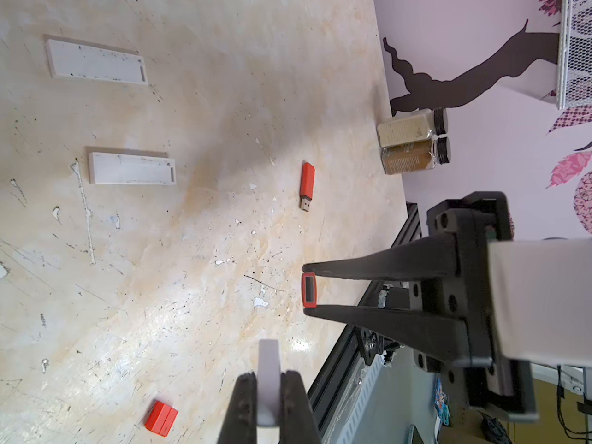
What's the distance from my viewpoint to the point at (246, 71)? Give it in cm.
About 28.9 centimetres.
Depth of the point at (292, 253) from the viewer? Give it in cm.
About 34.5 centimetres.
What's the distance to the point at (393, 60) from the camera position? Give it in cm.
About 67.5 centimetres.
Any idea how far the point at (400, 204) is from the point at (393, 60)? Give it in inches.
About 11.2 inches.
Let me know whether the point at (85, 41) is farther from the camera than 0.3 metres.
No.
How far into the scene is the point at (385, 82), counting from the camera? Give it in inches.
About 24.9 inches.
